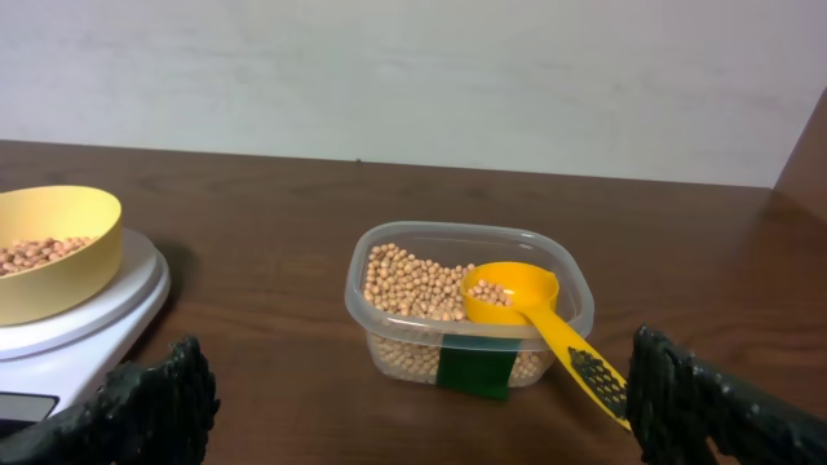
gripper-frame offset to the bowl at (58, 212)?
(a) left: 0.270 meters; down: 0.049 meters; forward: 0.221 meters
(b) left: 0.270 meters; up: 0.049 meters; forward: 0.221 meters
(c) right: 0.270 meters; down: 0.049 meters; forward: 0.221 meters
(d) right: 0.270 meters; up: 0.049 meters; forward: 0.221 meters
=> (a)
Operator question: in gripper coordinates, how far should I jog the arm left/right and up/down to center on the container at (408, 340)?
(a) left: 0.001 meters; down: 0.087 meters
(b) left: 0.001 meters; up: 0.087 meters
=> (a)
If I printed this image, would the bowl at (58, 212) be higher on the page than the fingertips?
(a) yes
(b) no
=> (a)
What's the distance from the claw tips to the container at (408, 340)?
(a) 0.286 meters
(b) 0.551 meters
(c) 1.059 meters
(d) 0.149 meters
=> (d)
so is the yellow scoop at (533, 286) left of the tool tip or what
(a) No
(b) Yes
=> (a)
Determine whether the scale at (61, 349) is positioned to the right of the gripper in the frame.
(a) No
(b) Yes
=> (a)
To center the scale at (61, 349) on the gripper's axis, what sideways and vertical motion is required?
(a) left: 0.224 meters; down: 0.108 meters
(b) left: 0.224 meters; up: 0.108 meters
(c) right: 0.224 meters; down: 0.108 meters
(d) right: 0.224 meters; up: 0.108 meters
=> (a)
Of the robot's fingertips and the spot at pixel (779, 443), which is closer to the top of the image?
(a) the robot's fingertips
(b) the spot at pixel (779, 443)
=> (a)
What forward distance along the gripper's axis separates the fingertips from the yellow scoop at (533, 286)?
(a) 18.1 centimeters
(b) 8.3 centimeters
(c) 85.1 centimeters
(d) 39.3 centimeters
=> (a)
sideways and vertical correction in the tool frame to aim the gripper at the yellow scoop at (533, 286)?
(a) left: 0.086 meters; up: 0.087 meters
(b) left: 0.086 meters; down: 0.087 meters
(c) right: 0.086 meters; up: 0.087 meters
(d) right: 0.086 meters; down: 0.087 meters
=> (d)
